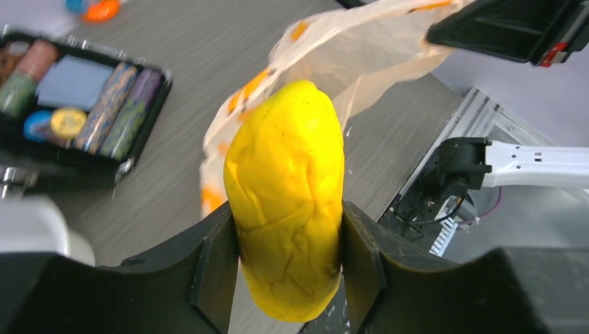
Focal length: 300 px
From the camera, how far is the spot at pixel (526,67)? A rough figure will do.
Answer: ~636 millimetres
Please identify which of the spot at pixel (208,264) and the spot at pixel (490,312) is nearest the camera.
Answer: the spot at pixel (490,312)
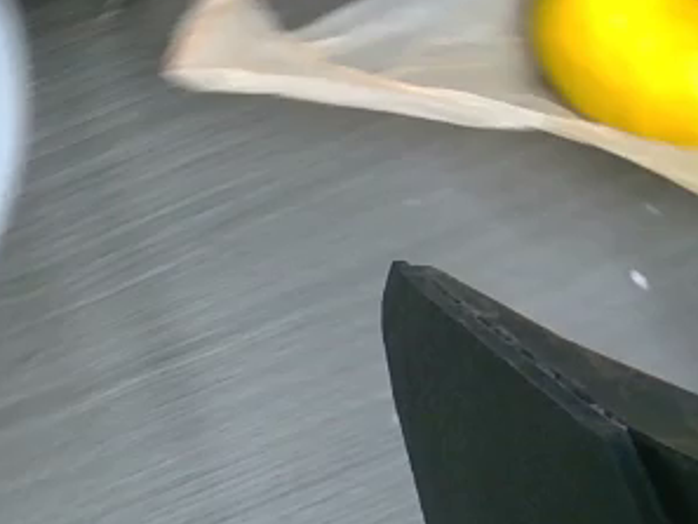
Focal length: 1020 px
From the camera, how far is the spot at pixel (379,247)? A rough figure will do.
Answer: ~422 millimetres
